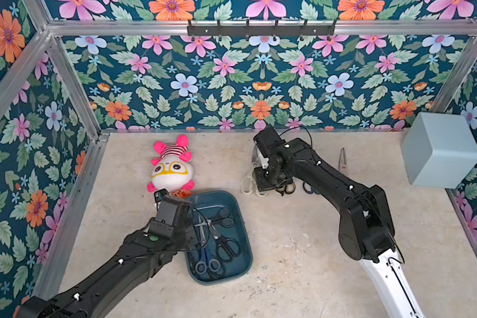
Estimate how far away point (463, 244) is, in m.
0.959
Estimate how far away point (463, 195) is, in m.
1.076
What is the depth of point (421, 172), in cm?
102.0
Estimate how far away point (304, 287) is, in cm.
88.4
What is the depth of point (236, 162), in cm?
114.9
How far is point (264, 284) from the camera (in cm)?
89.0
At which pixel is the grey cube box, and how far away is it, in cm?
(439, 150), 96.7 cm
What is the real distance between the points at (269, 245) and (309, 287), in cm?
14.9
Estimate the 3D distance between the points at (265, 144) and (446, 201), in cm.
61.3
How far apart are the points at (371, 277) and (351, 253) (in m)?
0.060
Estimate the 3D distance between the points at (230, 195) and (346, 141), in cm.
50.5
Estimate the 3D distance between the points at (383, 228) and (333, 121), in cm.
63.9
